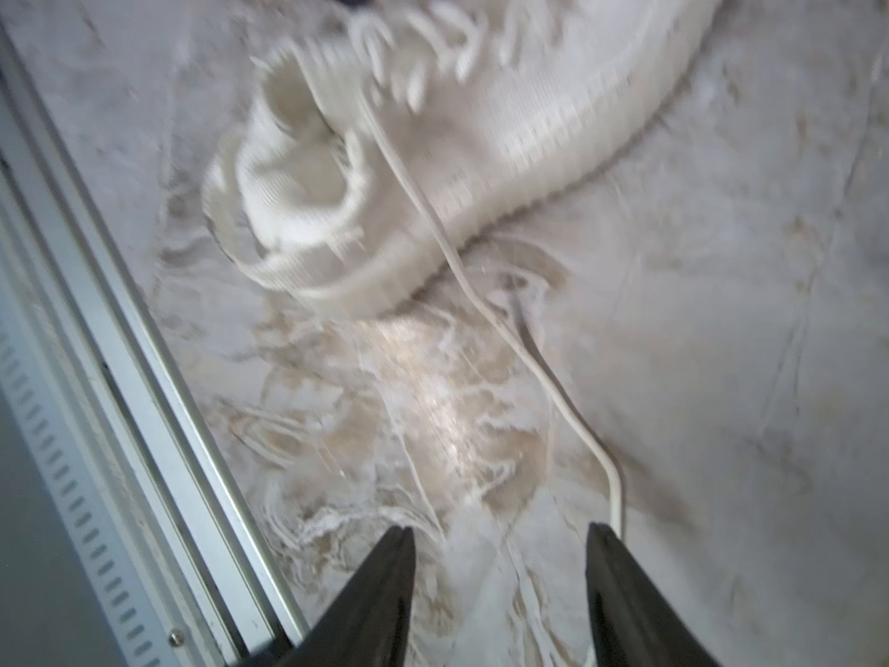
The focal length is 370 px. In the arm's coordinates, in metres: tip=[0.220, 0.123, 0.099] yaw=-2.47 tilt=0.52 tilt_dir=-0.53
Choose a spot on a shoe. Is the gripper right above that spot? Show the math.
Shoe: pixel (509, 93)
Going straight down, the gripper lands at: (539, 447)
Gap right in the picture ≈ -0.006 m
Gap up in the picture ≈ 0.131 m
Picture right, in the arm's axes = (cos(yaw), sin(yaw)) = (cos(-2.47), sin(-2.47)) = (-0.783, -0.622)
Picture up, in the arm's axes = (-sin(yaw), cos(yaw)) = (0.622, -0.783)
Move = gap right * picture right + gap up * picture up = -0.006 * (-0.783, -0.622) + 0.131 * (0.622, -0.783) = (0.086, -0.099) m
New position = tip + move = (0.220, 0.123) + (0.086, -0.099) = (0.306, 0.024) m
Distance to move = sqrt(0.086^2 + (-0.099)^2) = 0.131 m
Lined up (within 0.02 m)? 0.131 >= 0.02, so no
